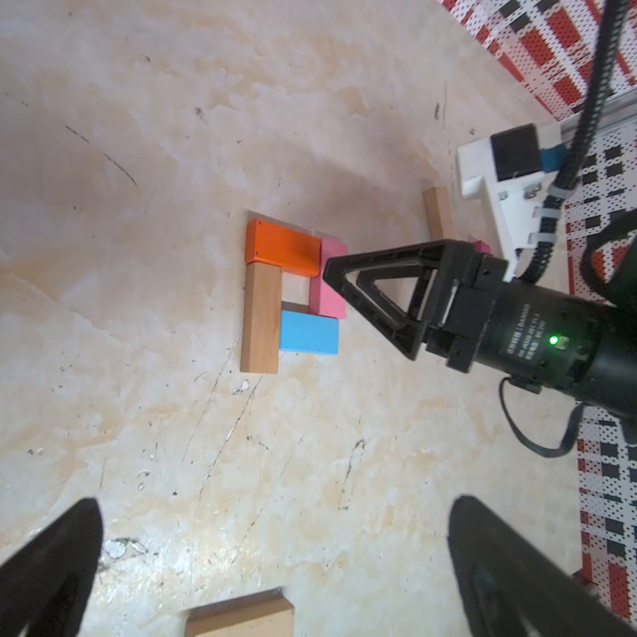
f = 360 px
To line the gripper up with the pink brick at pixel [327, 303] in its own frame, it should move 44 mm right and 36 mm down.
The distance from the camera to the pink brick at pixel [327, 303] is 291 mm.
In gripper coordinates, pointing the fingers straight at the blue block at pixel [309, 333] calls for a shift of 28 mm right and 50 mm down.
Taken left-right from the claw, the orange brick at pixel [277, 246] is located 3 mm right.
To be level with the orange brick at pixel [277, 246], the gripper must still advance 199 mm.
